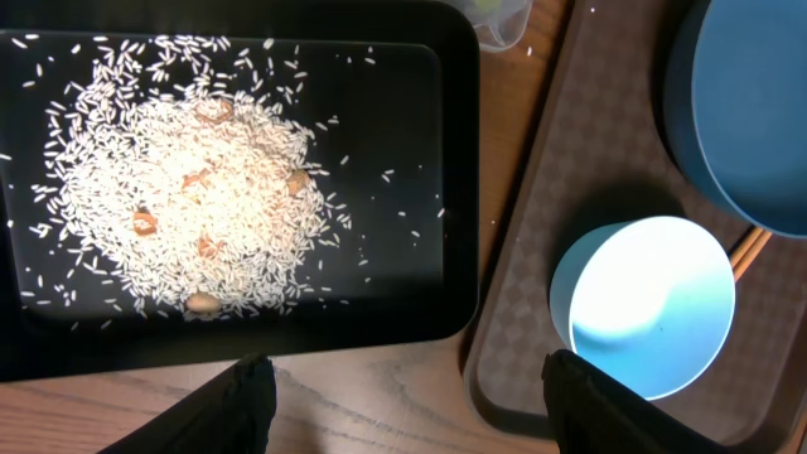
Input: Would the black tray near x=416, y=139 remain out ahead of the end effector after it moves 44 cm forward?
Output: no
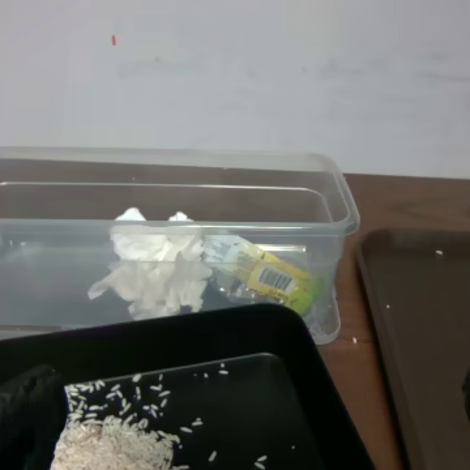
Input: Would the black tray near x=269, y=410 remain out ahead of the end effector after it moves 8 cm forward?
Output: yes
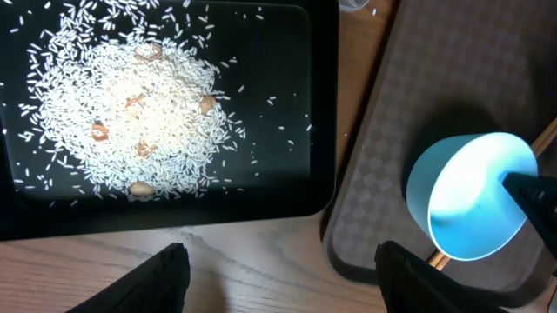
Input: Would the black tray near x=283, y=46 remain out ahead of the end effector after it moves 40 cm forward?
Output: no
